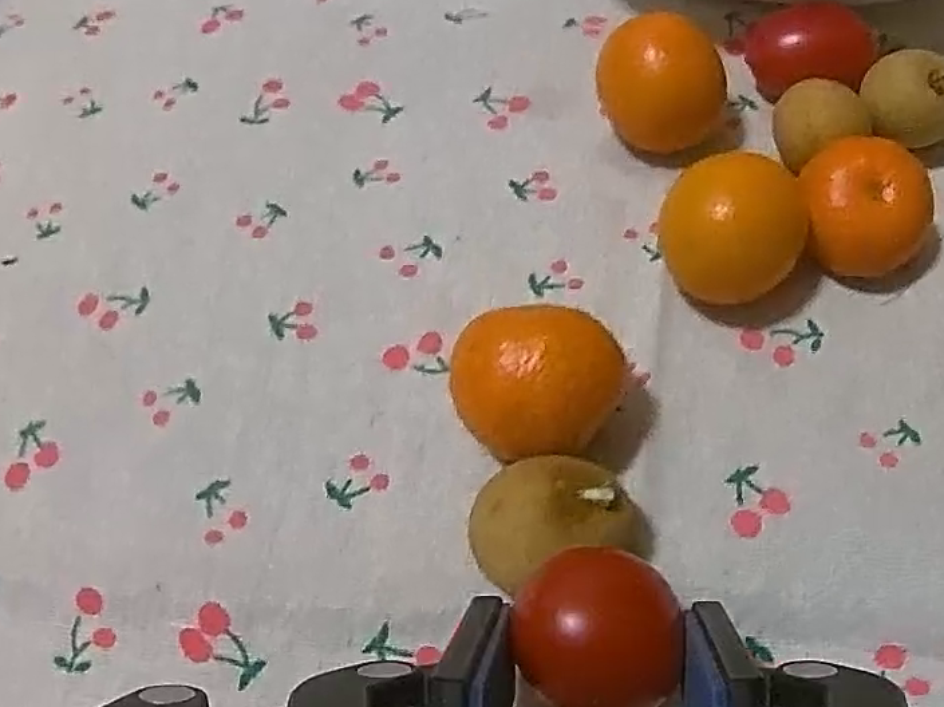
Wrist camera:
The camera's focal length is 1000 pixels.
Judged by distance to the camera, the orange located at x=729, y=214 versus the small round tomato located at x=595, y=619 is farther.
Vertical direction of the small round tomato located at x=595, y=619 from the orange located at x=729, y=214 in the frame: down
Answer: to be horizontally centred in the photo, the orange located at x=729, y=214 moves left.
